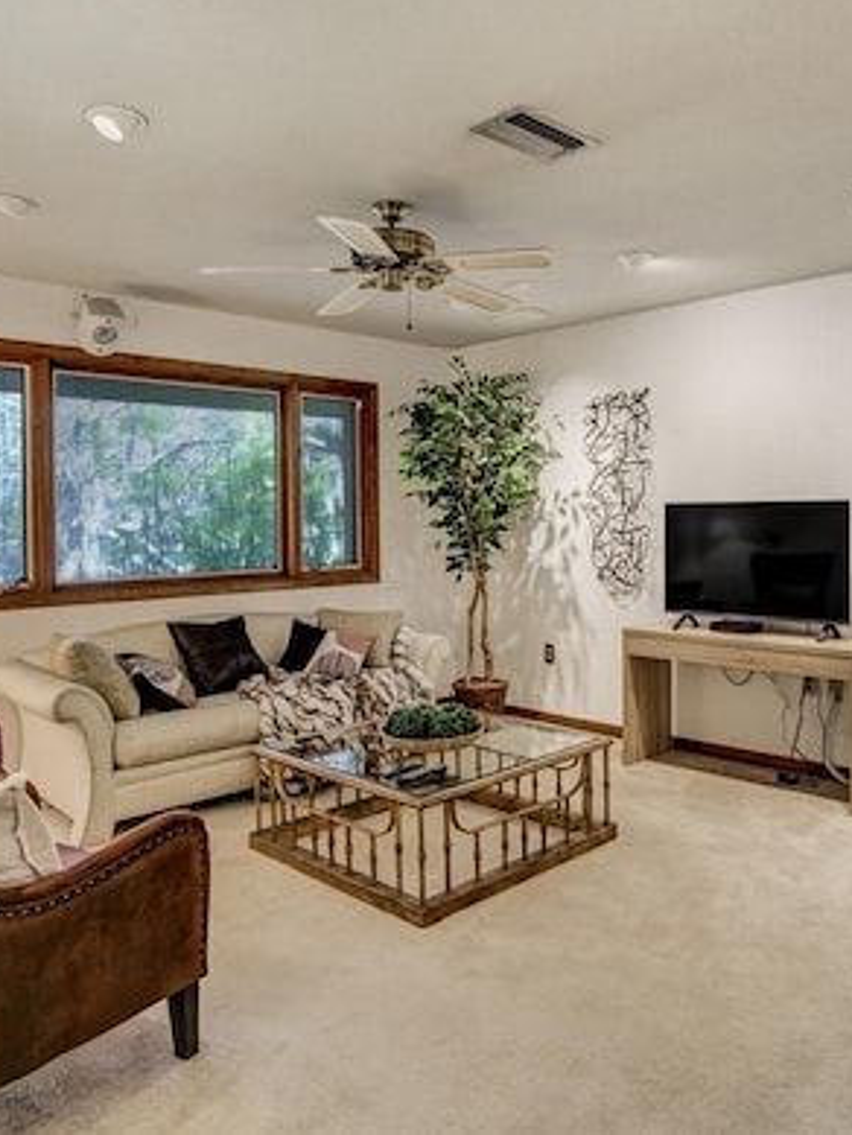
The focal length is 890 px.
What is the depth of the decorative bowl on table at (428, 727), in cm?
328.9
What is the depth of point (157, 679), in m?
4.098
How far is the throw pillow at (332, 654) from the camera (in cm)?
466.8
